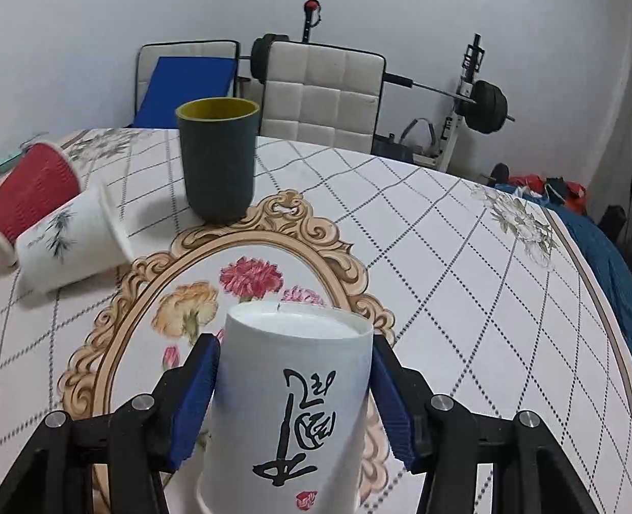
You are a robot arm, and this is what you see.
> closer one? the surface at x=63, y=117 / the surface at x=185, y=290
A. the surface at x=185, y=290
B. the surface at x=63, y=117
A. the surface at x=185, y=290
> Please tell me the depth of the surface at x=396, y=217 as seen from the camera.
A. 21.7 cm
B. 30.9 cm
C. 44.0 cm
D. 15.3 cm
B. 30.9 cm
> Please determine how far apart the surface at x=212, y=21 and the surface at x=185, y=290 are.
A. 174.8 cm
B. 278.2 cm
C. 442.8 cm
A. 174.8 cm
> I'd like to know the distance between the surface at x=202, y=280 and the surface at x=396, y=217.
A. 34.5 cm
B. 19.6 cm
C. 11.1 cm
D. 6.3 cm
B. 19.6 cm
